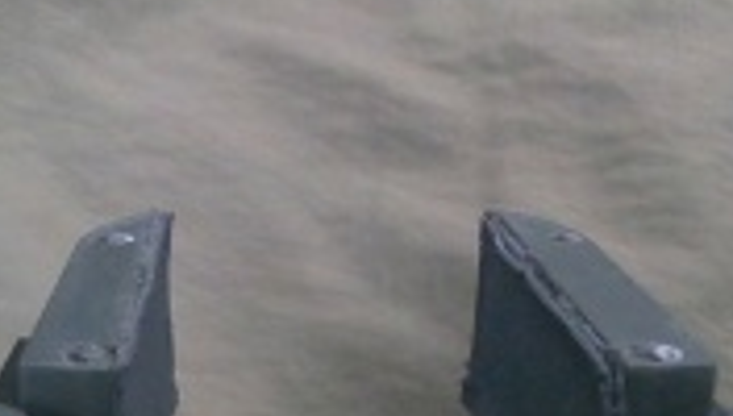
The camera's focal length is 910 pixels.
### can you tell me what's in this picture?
two dark grey gripper fingers sit apart at the bottom, in front of a blurry beige and grey mottled surface.

### What's farther from the viewpoint: the spot at [222, 131] or the spot at [331, 376]?
In terms of distance to the camera, between the spot at [222, 131] and the spot at [331, 376] the larger belongs to the spot at [222, 131].

### If I'm looking through this camera, how far away is the spot at [206, 251] (centimeters)?
The spot at [206, 251] is at a depth of 17.7 cm.

### The spot at [406, 305] and the spot at pixel [310, 2]: which of them is farther from the lens?
As for the spot at [406, 305] and the spot at pixel [310, 2], the farther away is the spot at pixel [310, 2].

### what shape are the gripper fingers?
they're chunky blocks that narrow toward the tips.

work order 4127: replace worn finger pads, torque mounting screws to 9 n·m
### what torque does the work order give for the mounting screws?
the work order says 9 n·m.

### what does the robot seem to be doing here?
hard to tell, maybe moving with an empty gripper

